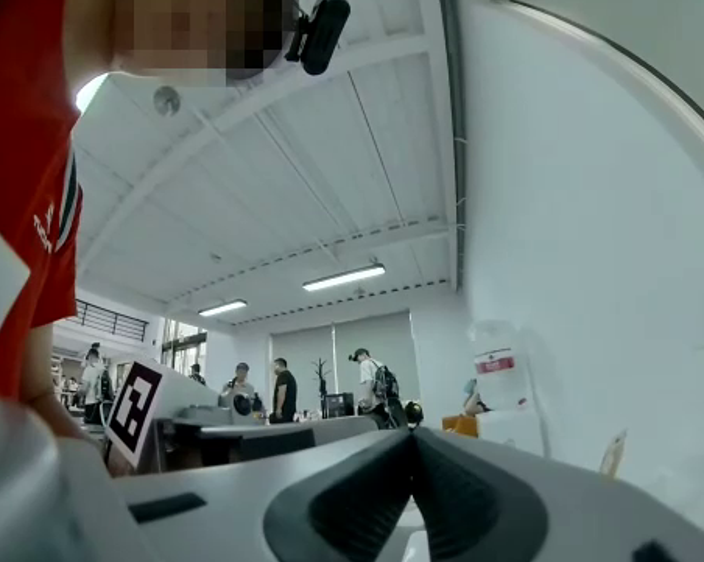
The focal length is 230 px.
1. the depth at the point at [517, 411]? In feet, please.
2.7 feet
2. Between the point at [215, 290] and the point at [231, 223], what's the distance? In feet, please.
5.7 feet
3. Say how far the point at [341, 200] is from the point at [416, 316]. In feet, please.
8.5 feet
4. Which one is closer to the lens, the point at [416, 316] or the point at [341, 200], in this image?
the point at [341, 200]
